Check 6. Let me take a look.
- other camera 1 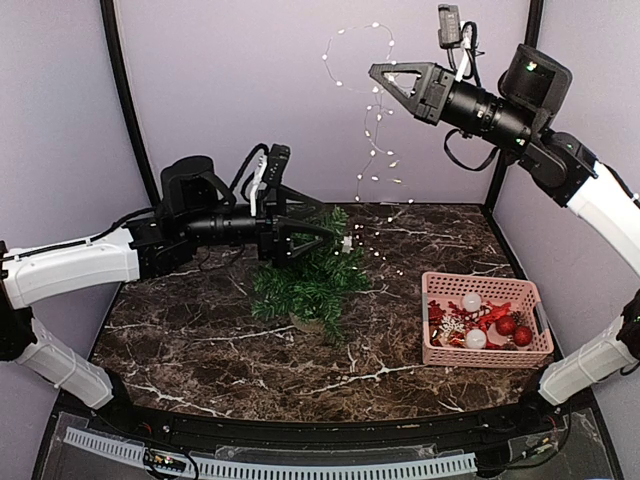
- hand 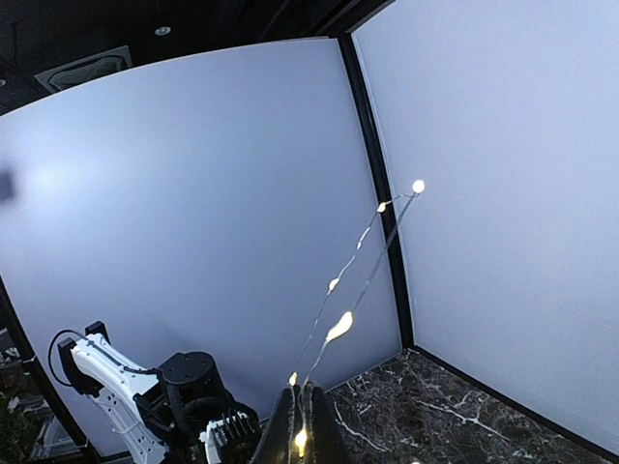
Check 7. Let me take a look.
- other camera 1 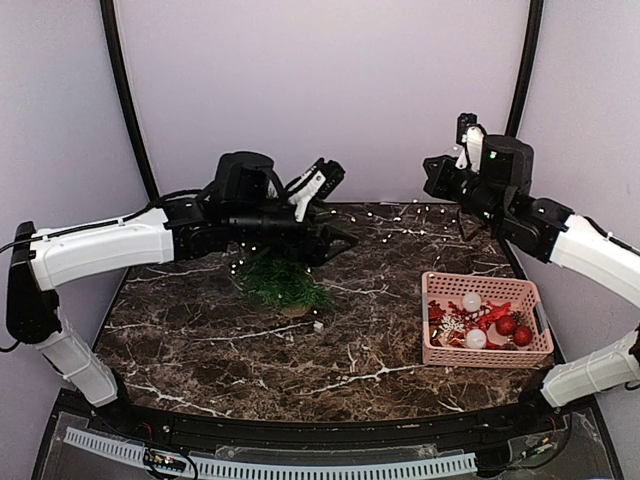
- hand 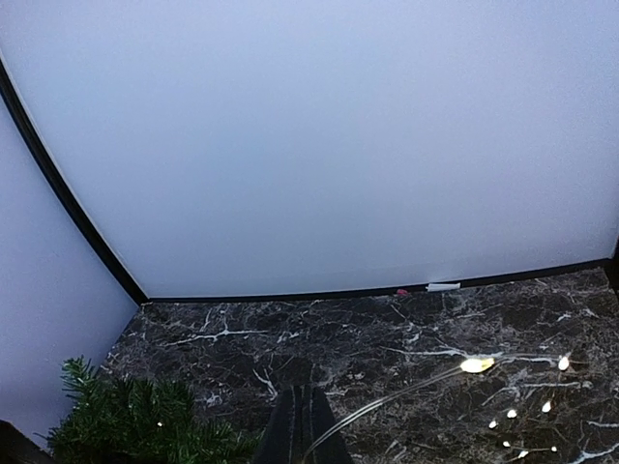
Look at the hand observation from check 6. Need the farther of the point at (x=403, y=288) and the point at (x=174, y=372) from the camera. the point at (x=403, y=288)
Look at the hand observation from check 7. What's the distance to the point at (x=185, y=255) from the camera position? approx. 738 mm
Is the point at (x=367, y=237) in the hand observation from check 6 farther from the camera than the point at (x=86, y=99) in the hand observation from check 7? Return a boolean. true
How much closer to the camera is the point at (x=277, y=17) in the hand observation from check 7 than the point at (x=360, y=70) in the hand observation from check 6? 427 mm
